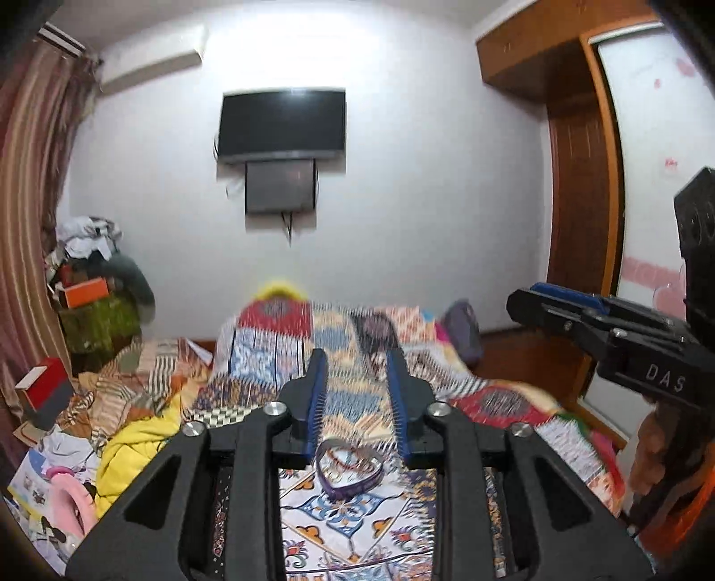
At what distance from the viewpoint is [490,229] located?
180.9 centimetres

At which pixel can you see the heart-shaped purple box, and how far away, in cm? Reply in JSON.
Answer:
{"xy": [350, 467], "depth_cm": 34.1}

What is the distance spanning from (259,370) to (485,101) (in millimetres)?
2209

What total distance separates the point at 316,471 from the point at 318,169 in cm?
149.3

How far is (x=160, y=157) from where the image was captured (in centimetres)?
122.0

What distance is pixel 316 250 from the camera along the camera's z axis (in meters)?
1.596

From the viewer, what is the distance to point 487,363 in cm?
173.4

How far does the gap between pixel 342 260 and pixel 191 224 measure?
956mm

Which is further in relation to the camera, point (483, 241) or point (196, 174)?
point (483, 241)

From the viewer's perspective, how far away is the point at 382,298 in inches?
69.52

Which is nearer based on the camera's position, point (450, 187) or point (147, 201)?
point (147, 201)

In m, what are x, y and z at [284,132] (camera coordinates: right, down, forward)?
(-0.410, -0.863, 1.313)

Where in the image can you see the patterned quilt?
(357, 527)

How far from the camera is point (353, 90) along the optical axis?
1378 mm

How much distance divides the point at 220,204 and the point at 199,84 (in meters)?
0.861

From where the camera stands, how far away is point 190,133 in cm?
123.5

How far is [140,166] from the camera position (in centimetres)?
119.1

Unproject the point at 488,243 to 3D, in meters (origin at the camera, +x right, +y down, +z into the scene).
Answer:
(0.945, -0.326, 1.835)

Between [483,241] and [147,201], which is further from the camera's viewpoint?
[483,241]
